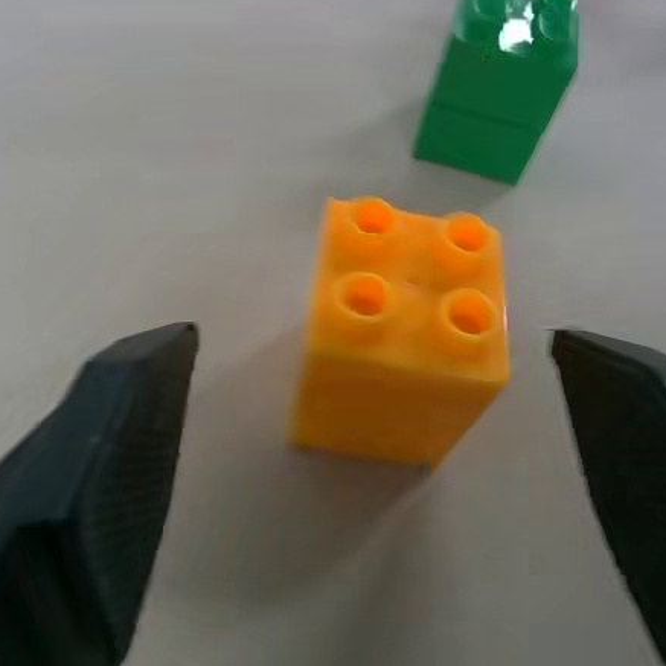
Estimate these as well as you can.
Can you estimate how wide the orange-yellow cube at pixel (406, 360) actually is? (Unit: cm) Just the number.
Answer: 3.1
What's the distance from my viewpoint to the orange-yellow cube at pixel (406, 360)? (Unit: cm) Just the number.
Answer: 9.2
